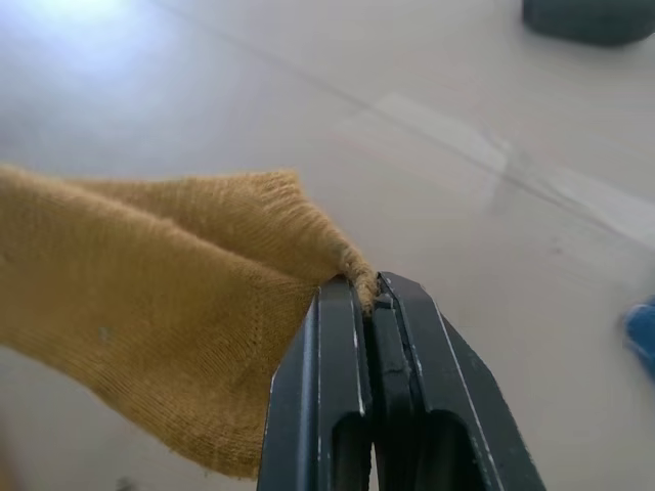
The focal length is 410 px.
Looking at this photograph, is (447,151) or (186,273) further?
(447,151)

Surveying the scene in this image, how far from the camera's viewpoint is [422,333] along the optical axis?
6.8cm

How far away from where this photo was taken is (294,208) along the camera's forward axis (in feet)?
0.345

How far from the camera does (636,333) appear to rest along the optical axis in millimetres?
155

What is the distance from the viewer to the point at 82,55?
32.8 cm

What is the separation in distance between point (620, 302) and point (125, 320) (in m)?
0.186

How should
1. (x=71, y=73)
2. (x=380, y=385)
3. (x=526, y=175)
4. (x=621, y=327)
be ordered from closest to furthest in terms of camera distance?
(x=380, y=385)
(x=621, y=327)
(x=526, y=175)
(x=71, y=73)

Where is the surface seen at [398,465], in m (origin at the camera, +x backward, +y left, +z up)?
(-0.061, -0.012, -0.034)

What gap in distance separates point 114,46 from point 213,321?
33.4cm

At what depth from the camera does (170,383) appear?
0.097 meters

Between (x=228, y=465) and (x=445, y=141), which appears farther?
(x=445, y=141)

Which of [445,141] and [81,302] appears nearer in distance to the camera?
[81,302]

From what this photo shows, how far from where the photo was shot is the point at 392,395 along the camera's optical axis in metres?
0.060

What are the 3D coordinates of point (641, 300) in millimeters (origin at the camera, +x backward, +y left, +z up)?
(-166, -133, -23)

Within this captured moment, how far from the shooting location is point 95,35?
35.2cm

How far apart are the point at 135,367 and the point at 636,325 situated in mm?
178

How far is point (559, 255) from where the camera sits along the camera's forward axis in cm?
18.3

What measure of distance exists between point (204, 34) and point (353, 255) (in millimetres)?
328

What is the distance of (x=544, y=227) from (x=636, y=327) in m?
0.058

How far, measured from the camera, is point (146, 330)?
0.104m

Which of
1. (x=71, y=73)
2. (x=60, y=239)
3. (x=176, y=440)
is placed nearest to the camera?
(x=176, y=440)

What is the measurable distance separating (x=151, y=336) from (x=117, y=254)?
0.025 meters

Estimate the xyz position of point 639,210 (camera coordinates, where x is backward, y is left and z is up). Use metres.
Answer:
(-0.199, -0.158, 0.017)
